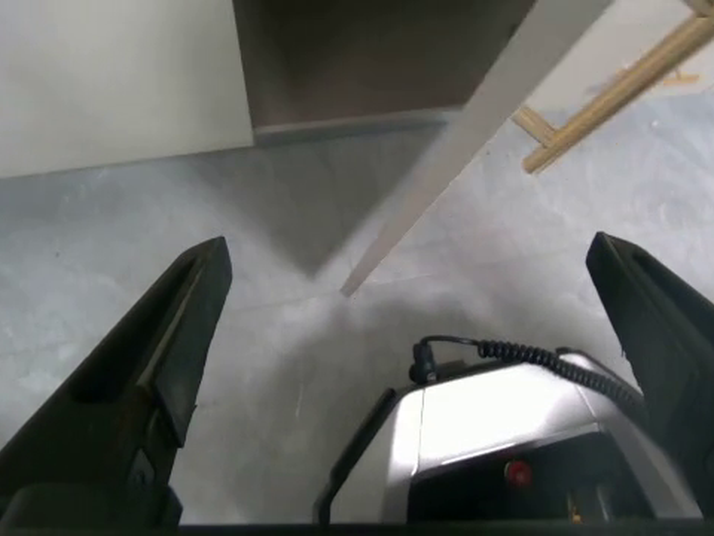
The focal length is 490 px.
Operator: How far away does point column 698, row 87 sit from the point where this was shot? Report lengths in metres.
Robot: 0.904 m
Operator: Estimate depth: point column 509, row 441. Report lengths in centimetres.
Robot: 54.8 cm
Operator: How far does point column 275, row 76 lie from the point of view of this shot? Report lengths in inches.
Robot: 28.9 in
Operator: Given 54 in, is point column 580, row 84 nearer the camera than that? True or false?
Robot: true
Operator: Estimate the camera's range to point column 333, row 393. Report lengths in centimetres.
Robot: 76.6 cm
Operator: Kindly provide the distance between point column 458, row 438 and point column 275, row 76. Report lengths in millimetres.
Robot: 572 mm
